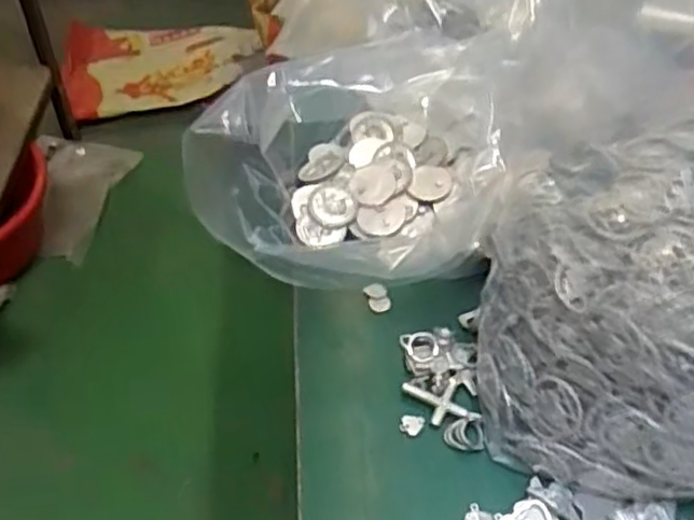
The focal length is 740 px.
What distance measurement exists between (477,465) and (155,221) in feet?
3.797

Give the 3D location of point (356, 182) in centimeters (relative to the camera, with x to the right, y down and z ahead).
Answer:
(0.7, -5.9, 57.8)

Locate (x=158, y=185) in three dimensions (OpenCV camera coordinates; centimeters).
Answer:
(-39.0, -15.2, 155.6)

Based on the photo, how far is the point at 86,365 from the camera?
1.329 m

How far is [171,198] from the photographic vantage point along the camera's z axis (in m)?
1.510

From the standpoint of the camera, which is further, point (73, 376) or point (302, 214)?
point (73, 376)

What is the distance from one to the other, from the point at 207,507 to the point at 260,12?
100.3 centimetres

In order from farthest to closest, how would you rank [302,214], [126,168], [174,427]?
[126,168] > [174,427] > [302,214]

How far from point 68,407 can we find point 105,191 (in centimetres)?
51.1

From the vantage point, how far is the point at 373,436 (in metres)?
0.452

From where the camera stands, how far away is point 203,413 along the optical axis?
4.148 ft

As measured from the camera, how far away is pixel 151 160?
5.356 feet

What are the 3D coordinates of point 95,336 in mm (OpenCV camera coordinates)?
(-460, 142, 1357)

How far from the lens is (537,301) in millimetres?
394

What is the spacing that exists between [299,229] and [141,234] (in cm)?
97.1

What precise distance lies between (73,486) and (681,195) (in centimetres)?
109.1

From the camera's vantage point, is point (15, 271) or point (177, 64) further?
point (177, 64)

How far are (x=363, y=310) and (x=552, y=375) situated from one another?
16.3cm

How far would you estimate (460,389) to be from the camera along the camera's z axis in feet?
1.546

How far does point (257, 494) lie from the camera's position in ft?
3.765

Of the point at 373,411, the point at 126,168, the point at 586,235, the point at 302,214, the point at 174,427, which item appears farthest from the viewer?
the point at 126,168

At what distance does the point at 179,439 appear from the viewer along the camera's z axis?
123.7cm

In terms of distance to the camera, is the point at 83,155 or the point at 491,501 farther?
the point at 83,155
